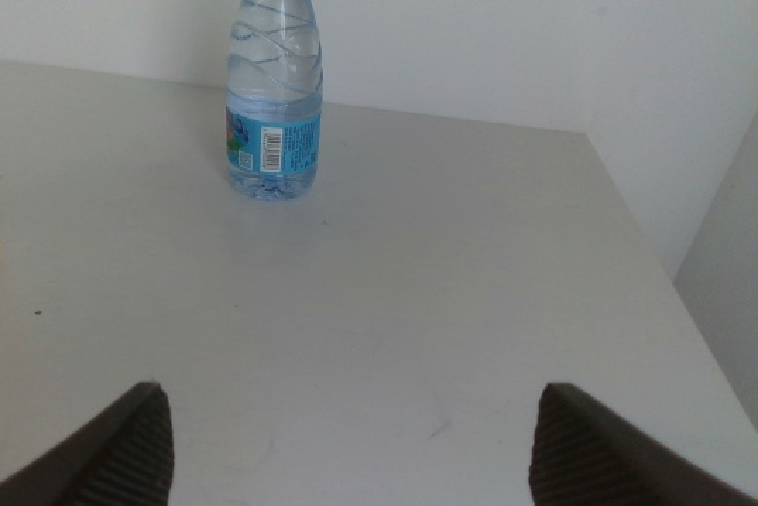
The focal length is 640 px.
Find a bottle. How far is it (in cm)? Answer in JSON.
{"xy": [274, 98], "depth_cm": 40.1}
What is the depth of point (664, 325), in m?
0.373
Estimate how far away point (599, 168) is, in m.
0.551
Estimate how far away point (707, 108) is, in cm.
57.1
